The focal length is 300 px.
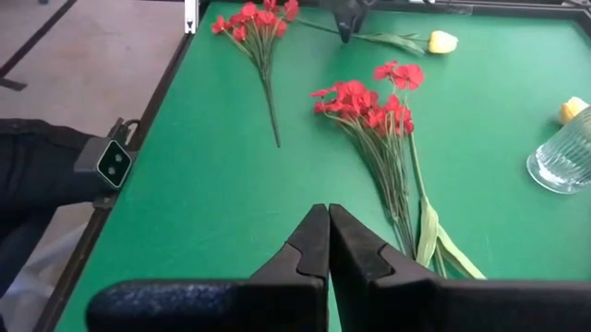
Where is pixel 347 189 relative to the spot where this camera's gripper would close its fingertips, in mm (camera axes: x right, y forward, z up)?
(46, 248, -6)

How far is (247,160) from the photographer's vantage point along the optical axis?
0.38m

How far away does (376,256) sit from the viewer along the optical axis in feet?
0.22

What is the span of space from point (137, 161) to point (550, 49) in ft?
2.29

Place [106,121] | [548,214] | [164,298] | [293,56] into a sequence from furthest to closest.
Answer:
[106,121]
[293,56]
[548,214]
[164,298]

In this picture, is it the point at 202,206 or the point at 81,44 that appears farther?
the point at 81,44

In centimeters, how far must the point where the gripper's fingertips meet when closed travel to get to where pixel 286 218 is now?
23.0

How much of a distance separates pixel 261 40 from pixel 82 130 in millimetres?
1430

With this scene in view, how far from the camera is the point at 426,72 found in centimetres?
48.3

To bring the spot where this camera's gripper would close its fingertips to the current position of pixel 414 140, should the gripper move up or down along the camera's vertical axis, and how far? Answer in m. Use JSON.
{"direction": "up", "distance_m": 0.056}

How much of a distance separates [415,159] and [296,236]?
33.7 centimetres

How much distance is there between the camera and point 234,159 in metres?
0.38

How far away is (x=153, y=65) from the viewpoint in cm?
180.2

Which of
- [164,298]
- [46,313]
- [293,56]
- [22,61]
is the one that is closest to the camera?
[164,298]

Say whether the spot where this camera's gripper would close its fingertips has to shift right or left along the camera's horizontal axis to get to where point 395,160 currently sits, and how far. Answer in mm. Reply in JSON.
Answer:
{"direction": "right", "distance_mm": 102}

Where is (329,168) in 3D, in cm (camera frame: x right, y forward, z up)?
(3.7, 37.4, 0.0)

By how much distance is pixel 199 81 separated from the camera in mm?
464

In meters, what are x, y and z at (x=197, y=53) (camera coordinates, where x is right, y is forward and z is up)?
(-0.174, 0.504, 0.194)

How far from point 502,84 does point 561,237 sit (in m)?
0.26

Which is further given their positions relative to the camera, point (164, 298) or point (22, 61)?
point (22, 61)

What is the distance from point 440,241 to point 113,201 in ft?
1.19

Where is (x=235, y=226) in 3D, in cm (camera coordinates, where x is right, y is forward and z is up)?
(-7.1, 32.8, -6.4)

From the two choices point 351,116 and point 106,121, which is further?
point 106,121

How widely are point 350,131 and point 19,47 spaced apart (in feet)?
8.13

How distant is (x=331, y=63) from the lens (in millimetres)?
495

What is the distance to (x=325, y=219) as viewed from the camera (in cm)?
9.0

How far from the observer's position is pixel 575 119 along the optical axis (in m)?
0.32
